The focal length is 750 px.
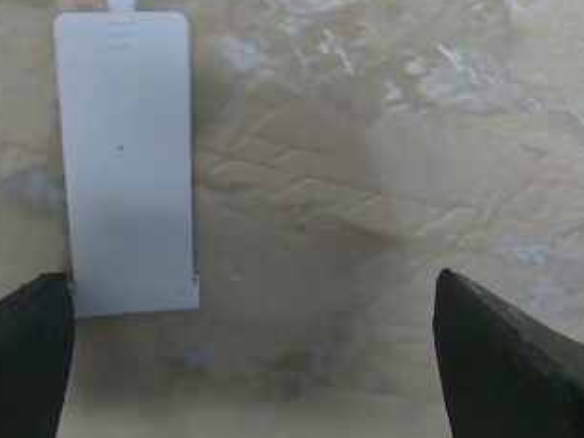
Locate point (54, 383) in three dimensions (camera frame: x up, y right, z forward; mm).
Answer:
(-30, -43, 133)

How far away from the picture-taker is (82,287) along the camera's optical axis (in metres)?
0.153

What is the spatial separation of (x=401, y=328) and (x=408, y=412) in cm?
2.5

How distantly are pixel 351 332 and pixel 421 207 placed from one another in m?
0.033

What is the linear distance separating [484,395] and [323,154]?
0.059 m

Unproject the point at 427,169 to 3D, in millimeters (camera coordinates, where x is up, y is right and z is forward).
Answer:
(11, 29, 160)

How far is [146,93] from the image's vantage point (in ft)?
0.460

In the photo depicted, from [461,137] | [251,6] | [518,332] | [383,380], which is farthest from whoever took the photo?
[383,380]

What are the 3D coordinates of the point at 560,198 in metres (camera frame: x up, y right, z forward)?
(0.005, 0.060, 0.171)

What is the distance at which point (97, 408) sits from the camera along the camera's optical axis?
16.5cm

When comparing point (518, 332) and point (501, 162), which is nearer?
point (518, 332)

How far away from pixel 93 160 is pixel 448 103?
0.073 metres

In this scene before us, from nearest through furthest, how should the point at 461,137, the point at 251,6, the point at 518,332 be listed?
1. the point at 518,332
2. the point at 251,6
3. the point at 461,137

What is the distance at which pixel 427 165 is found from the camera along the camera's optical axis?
6.29 inches

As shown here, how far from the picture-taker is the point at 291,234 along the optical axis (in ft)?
0.521

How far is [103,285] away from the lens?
0.504 ft

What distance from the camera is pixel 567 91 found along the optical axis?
0.160 meters

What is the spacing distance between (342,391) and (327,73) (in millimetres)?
76

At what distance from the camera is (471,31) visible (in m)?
0.150

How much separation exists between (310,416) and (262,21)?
3.66 inches

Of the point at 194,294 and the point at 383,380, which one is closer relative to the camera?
the point at 194,294

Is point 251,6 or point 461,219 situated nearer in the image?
point 251,6

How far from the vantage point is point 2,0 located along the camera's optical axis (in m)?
0.128
